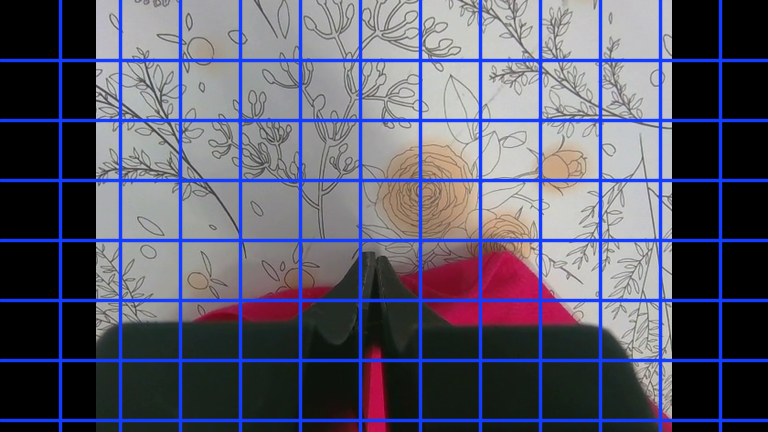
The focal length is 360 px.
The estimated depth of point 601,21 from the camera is 13.1 cm.
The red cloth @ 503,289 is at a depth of 15.5 cm.
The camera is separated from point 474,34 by 12.9 cm.
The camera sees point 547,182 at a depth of 14.8 cm.
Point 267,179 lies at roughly 13.8 cm from the camera.
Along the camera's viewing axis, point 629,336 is 17.7 cm out.
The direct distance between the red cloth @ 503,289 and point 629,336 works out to 7.9 cm.
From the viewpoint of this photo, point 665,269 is 16.7 cm away.
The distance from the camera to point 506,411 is 2.9 cm.
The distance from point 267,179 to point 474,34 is 9.3 cm.
